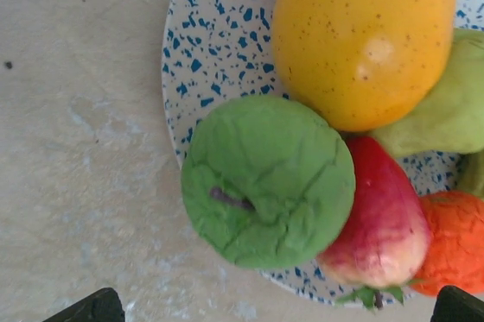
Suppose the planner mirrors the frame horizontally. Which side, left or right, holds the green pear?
Left
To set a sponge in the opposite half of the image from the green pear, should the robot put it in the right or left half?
Left
